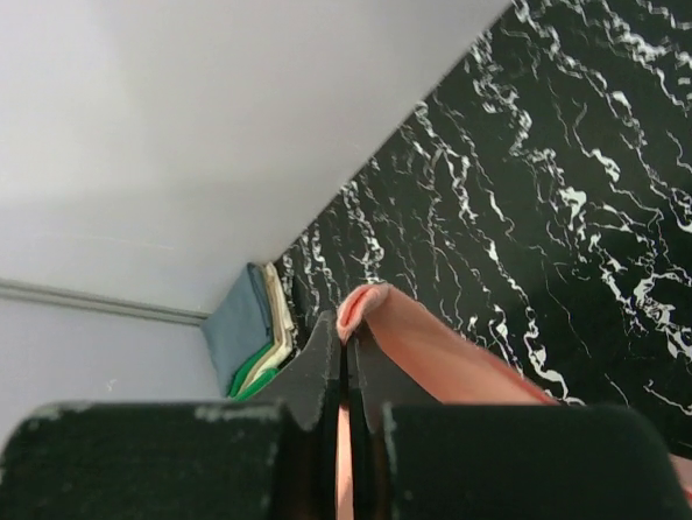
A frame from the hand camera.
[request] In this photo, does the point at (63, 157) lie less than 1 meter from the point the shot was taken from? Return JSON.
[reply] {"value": true}
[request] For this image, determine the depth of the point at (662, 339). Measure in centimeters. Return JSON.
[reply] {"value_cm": 45.6}
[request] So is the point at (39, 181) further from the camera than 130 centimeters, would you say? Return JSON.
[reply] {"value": false}
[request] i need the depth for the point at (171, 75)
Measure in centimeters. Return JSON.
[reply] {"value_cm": 67.5}
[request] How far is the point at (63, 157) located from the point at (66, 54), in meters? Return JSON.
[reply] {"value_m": 0.183}
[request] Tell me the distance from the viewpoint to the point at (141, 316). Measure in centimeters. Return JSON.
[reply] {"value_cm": 109.2}
